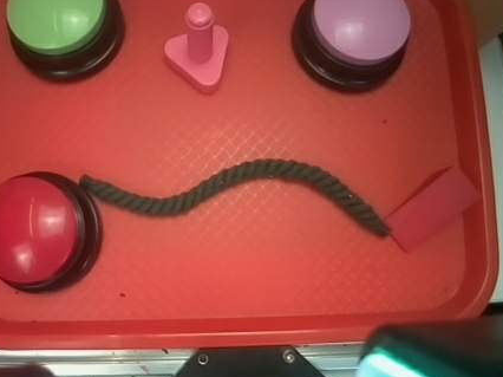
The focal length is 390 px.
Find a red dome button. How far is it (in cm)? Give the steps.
Position in the image: (31, 228)
Edge pixels: (37, 174), (37, 291)
Size in pixels = 291 - 174 = 117 px
Actual size ≈ 8.0 cm
Distance = focal length · actual size / size in pixels = 390 · 8.0 / 117 = 26.7 cm
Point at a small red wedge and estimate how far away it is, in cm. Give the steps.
Position in the image: (435, 208)
Edge pixels: (396, 239), (467, 177)
Size in pixels = √((467 - 396)² + (239 - 177)²) = 94 px
Actual size ≈ 6.7 cm
Distance = focal length · actual size / size in pixels = 390 · 6.7 / 94 = 27.8 cm
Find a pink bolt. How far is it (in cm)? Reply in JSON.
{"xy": [200, 51], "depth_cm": 26.9}
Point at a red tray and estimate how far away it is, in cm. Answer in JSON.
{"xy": [214, 301], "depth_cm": 28.8}
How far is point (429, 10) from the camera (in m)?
0.308
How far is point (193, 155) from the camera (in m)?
0.294
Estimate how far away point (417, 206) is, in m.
0.285
